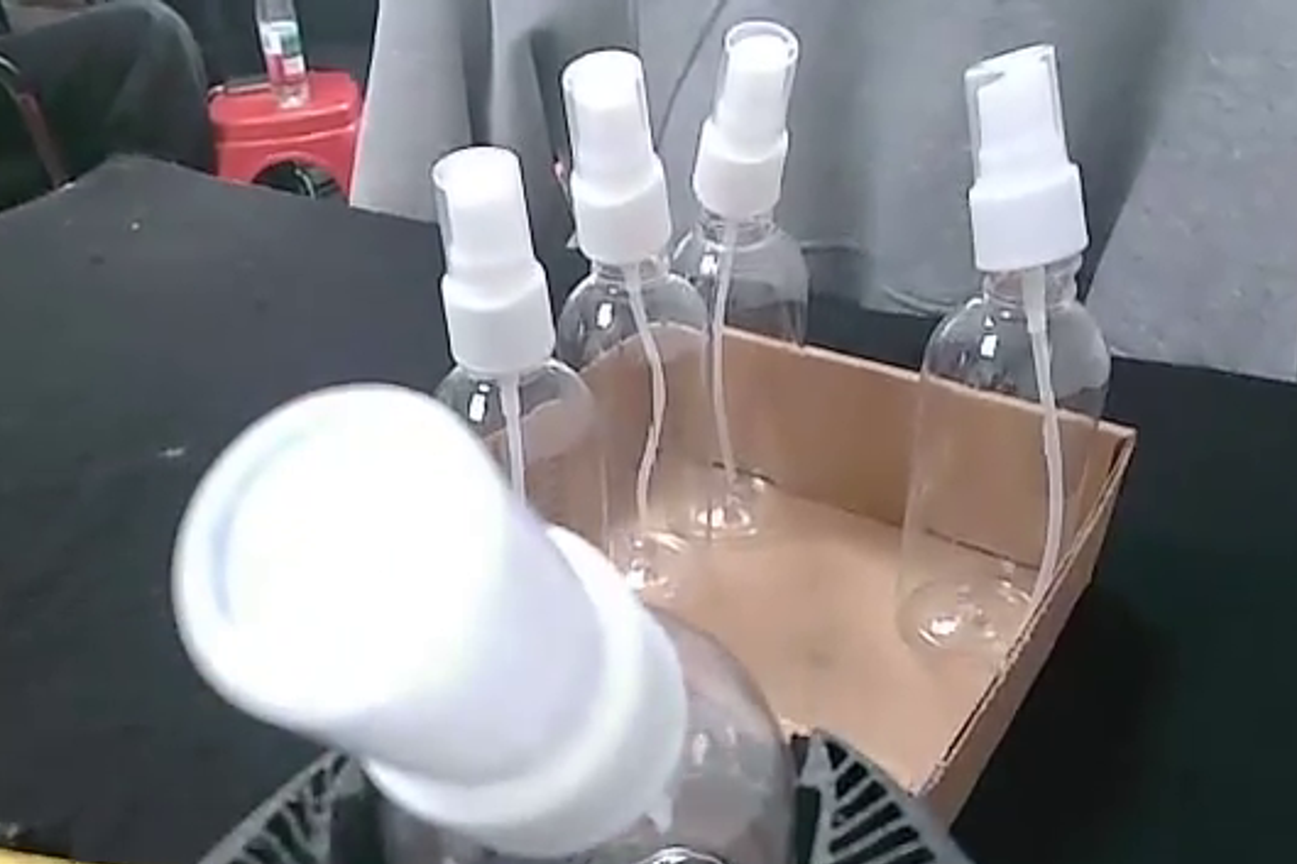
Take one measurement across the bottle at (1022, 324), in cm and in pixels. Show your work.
Actual size ≈ 14.0 cm
Edge pixels: (971, 651), (1059, 90)
Size in the image = √((1059 − 971)² + (651 − 90)²) = 568 px
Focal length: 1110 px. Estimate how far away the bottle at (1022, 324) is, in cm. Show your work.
Depth = focal length × actual size ÷ size in the image = 1110 × 14.0 ÷ 568 = 27.4 cm
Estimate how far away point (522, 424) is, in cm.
24.9
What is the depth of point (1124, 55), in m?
0.513
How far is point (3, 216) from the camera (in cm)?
61.3
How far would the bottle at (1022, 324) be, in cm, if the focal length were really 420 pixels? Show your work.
Depth = focal length × actual size ÷ size in the image = 420 × 14.0 ÷ 568 = 10.4 cm
